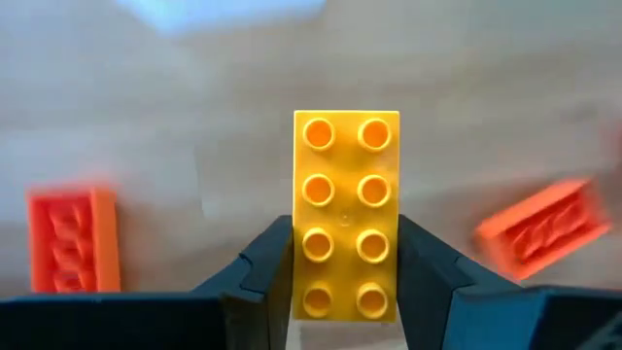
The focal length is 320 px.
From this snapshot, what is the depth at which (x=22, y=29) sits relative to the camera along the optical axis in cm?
17.8

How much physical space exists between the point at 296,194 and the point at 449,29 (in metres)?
0.18

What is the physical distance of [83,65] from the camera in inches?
7.11

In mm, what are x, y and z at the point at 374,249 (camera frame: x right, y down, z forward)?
(17, 20, 89)

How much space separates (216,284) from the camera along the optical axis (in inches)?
2.44

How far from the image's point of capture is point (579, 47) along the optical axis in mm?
211

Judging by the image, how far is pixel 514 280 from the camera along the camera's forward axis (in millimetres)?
178

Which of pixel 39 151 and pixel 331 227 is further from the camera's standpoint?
pixel 39 151

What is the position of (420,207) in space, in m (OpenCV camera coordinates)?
(0.067, 0.018, 0.196)

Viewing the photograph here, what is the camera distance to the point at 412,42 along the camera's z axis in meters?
0.20

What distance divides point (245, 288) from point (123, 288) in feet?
0.51

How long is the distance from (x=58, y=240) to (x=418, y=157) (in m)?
0.20

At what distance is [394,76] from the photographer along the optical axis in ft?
0.65

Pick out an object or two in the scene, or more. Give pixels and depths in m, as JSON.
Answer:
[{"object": "small yellow brick", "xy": [346, 214], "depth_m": 0.090}]

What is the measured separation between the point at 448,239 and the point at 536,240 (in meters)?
0.05

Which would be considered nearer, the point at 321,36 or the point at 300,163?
the point at 300,163

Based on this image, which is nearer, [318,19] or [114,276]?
[114,276]

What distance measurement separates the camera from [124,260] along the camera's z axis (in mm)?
179
